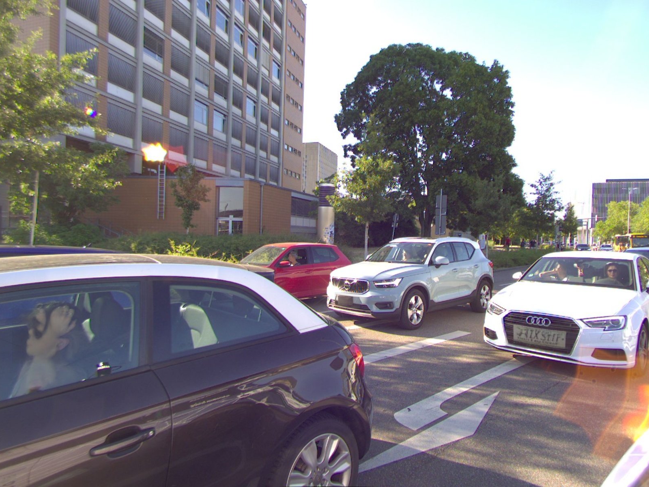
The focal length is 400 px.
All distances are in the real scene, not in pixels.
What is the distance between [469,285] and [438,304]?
4.04 feet

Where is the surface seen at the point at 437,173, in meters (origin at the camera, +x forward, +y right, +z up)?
(34.79, 9.81, 5.87)

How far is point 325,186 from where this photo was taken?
22.5 m

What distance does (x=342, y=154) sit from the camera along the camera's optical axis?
14982 millimetres

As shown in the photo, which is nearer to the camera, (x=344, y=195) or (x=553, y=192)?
(x=344, y=195)

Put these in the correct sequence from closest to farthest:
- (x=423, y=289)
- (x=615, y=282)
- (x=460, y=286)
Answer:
(x=615, y=282), (x=423, y=289), (x=460, y=286)

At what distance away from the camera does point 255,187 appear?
2800cm

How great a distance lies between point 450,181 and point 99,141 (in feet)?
83.3

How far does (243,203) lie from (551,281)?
23.6 metres

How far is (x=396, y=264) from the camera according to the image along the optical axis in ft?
24.3

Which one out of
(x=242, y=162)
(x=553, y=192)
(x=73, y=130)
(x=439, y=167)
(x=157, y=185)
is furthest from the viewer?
(x=242, y=162)

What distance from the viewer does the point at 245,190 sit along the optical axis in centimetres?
2727

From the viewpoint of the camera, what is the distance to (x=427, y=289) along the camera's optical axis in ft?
24.3

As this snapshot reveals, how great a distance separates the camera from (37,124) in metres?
8.15

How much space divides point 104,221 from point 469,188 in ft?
95.2

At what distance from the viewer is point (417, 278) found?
7.10m

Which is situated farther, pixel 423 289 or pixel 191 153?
pixel 191 153

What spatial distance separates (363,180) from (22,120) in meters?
10.2

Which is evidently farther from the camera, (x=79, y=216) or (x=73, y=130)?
(x=79, y=216)

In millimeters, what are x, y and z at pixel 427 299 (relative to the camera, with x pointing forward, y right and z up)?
(7343, 1886, -990)

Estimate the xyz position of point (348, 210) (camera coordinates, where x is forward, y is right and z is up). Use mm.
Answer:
(15266, 913, 1212)

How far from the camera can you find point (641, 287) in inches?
198

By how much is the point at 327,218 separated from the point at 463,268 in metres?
14.5
